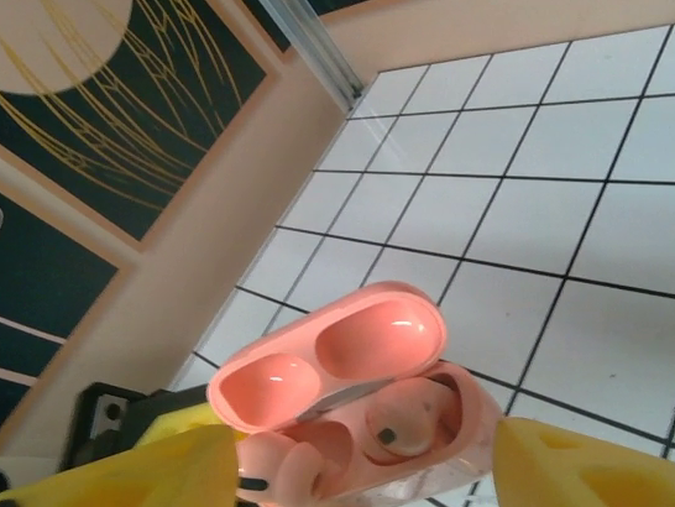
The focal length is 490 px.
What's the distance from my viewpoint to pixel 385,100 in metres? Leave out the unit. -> 0.71
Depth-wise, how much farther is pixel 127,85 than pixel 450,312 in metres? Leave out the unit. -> 0.18
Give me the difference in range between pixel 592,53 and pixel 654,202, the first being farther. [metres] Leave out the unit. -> 0.13
